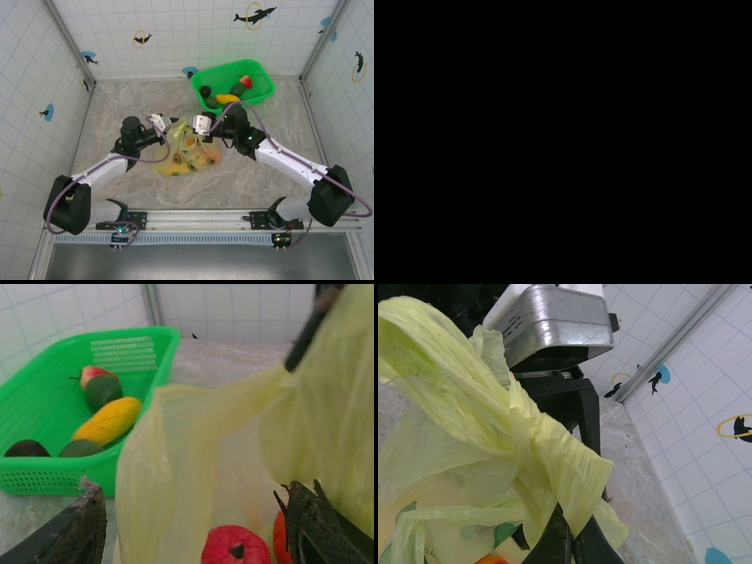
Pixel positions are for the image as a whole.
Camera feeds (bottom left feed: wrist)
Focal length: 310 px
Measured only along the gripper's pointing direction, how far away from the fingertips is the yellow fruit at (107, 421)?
31 centimeters.

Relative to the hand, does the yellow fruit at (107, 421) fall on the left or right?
Left.

